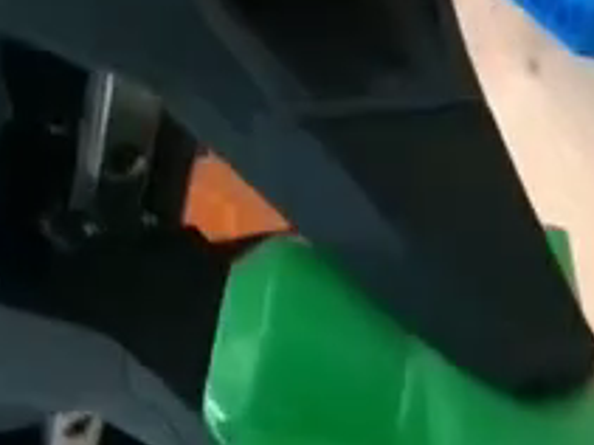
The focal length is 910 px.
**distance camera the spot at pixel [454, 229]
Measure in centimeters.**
approximately 9.1 cm

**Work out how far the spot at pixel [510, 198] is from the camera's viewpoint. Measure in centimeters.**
approximately 9.8 cm

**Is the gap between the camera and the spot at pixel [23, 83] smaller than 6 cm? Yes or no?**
no

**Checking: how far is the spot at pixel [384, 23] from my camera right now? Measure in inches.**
approximately 4.4 in

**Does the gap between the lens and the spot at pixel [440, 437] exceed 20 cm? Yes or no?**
no

